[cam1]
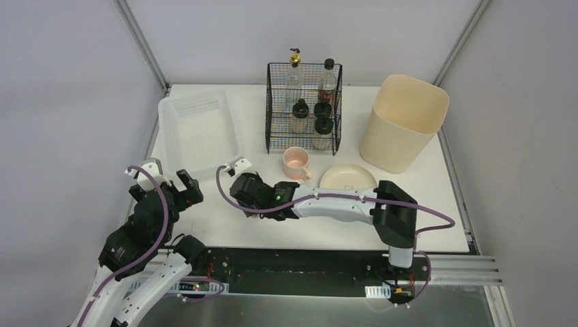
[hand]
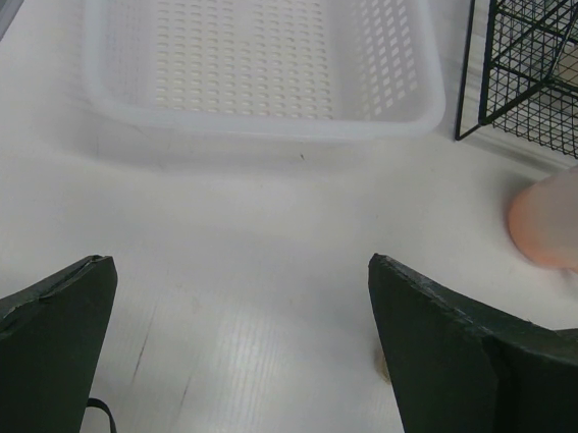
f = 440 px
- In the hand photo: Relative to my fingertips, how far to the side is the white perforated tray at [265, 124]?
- right: 1.5 centimetres
